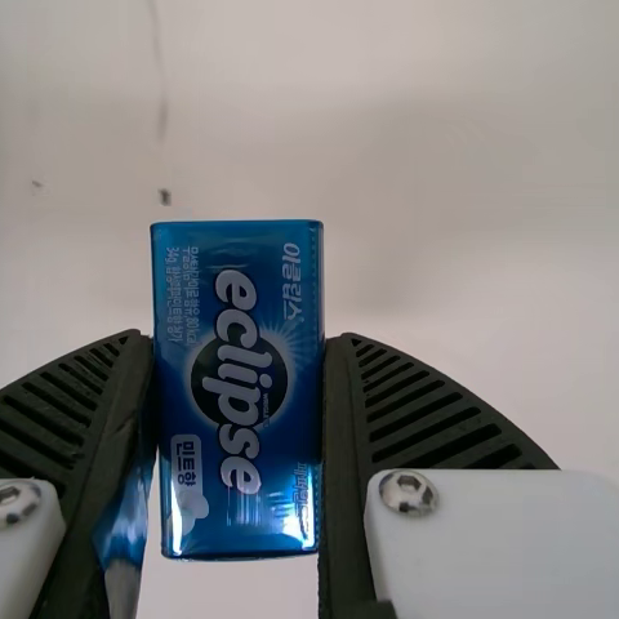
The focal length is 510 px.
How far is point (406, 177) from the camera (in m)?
0.214
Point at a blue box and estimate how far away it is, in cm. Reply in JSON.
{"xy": [239, 284], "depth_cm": 11.2}
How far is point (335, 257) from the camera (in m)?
0.215
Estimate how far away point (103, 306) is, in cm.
21.8
